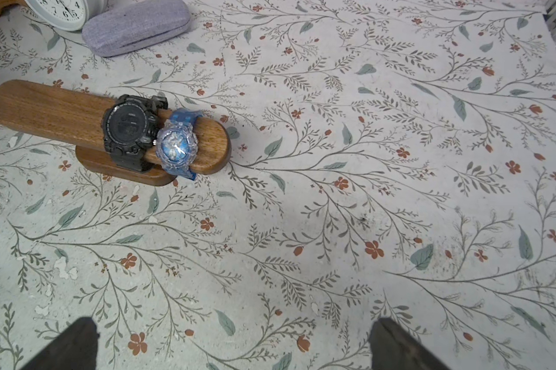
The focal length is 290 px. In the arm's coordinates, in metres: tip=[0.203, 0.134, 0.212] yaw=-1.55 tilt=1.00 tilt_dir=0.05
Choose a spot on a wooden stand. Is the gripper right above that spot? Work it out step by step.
Wooden stand: at (42, 110)
Where the gripper would land: (247, 348)
Error right in the picture ≈ -0.205 m
Error up in the picture ≈ 0.194 m
Picture right, in the arm's axes = (cos(yaw), sin(yaw)) = (cos(-1.55), sin(-1.55)) = (0.021, -1.000)
Picture up, in the arm's axes = (-sin(yaw), cos(yaw)) = (1.000, 0.021)
Move = error right × picture right + error up × picture up = -0.205 × (0.021, -1.000) + 0.194 × (1.000, 0.021) = (0.190, 0.209) m
Target = tip + move = (0.203, 0.134) + (0.190, 0.209) = (0.393, 0.343) m
Distance to move = √(0.190² + 0.209²) = 0.282 m
Lined up (within 0.02 m)? 0.282 ≥ 0.02, so no
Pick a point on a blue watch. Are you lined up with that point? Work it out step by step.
Blue watch: at (175, 143)
Where the gripper would land: (247, 348)
Error right in the picture ≈ -0.060 m
Error up in the picture ≈ 0.145 m
Picture right, in the arm's axes = (cos(yaw), sin(yaw)) = (cos(-1.55), sin(-1.55)) = (0.021, -1.000)
Picture up, in the arm's axes = (-sin(yaw), cos(yaw)) = (1.000, 0.021)
Move = error right × picture right + error up × picture up = -0.060 × (0.021, -1.000) + 0.145 × (1.000, 0.021) = (0.144, 0.063) m
Target = tip + move = (0.203, 0.134) + (0.144, 0.063) = (0.347, 0.197) m
Distance to move = √(0.144² + 0.063²) = 0.157 m
Lined up (within 0.02 m)? 0.157 ≥ 0.02, so no
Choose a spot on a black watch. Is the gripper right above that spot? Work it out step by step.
Black watch: at (129, 121)
Where the gripper would land: (247, 348)
Error right in the picture ≈ -0.106 m
Error up in the picture ≈ 0.168 m
Picture right, in the arm's axes = (cos(yaw), sin(yaw)) = (cos(-1.55), sin(-1.55)) = (0.021, -1.000)
Picture up, in the arm's axes = (-sin(yaw), cos(yaw)) = (1.000, 0.021)
Move = error right × picture right + error up × picture up = -0.106 × (0.021, -1.000) + 0.168 × (1.000, 0.021) = (0.166, 0.110) m
Target = tip + move = (0.203, 0.134) + (0.166, 0.110) = (0.369, 0.244) m
Distance to move = √(0.166² + 0.110²) = 0.199 m
Lined up (within 0.02 m)? 0.199 ≥ 0.02, so no
